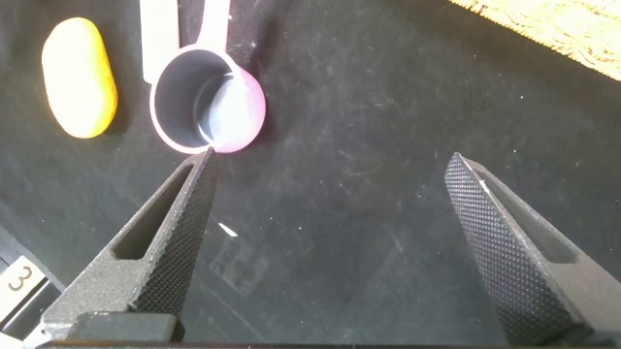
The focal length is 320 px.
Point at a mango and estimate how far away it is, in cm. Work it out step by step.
Position in the image: (81, 87)
Edge pixels: (62, 23), (93, 136)
Span in the image = √((93 − 62)² + (136 − 23)²) = 117 px
Real span ≈ 11.9 cm
Depth = focal length × real span / span in the image = 320 × 11.9 / 117 = 32.5 cm
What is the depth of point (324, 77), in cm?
27.7
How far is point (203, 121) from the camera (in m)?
0.314
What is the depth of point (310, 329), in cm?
28.8
